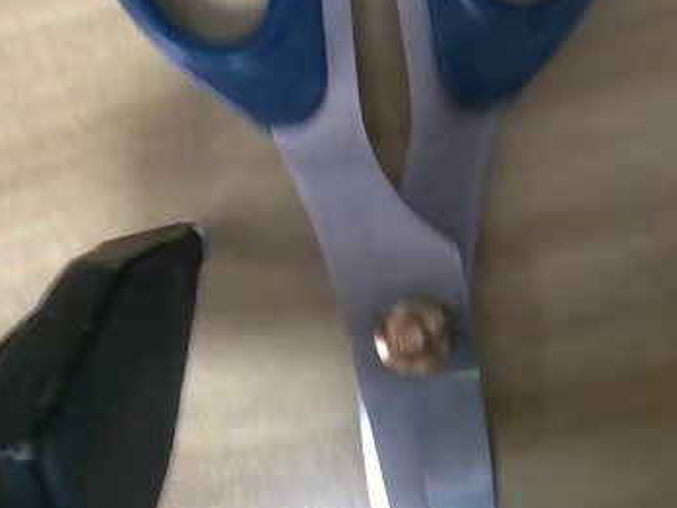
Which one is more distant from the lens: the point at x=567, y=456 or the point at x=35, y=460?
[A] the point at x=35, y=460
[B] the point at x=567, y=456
B
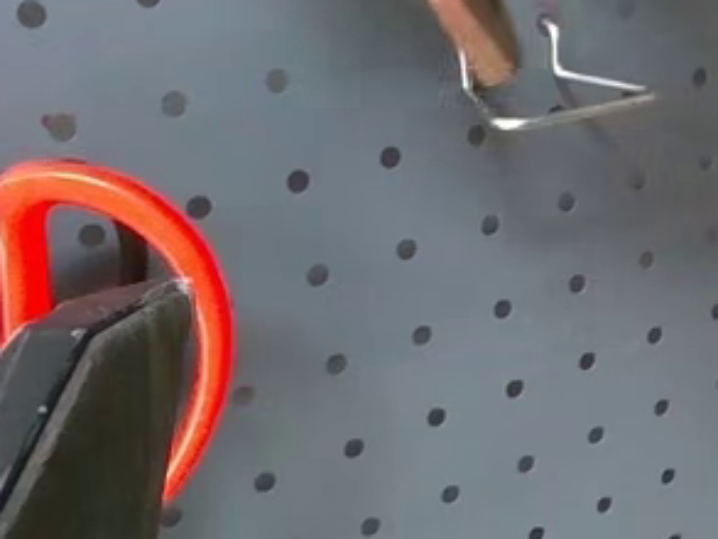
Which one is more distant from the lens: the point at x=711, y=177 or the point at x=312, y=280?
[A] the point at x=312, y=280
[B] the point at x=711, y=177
B
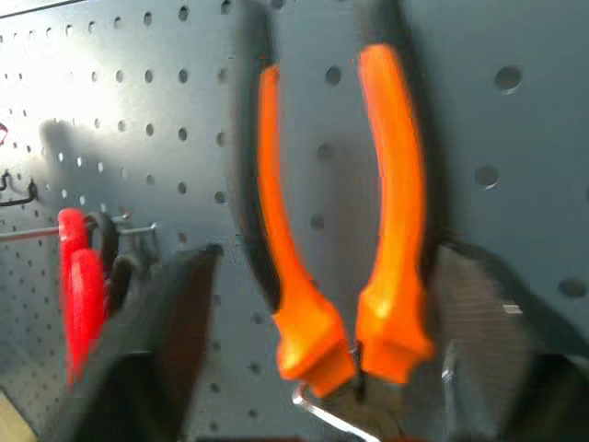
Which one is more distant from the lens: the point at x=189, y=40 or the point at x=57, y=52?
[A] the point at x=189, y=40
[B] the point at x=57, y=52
B
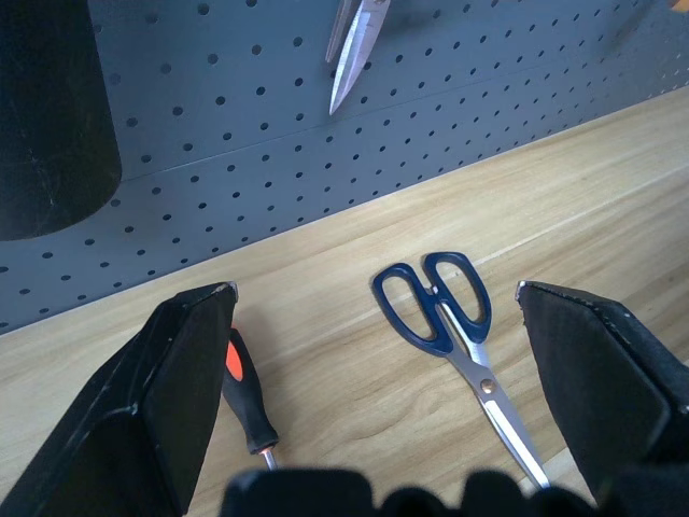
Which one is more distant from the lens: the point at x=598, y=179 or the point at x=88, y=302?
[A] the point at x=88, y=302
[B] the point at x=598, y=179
B
